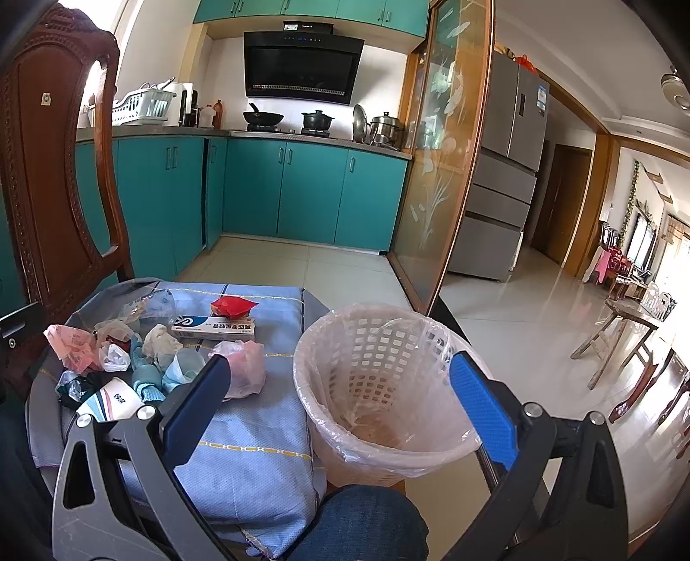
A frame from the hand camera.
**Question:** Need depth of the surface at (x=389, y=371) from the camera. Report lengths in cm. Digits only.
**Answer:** 46.5

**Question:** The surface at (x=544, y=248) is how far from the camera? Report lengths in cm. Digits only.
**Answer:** 365.0

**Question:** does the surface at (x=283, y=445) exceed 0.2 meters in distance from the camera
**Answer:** yes

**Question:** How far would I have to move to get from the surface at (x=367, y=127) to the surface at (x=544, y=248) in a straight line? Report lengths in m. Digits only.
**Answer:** 3.867

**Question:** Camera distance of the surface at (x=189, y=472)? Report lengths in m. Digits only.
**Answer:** 0.187

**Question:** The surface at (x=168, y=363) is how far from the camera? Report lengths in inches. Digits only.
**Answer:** 11.6

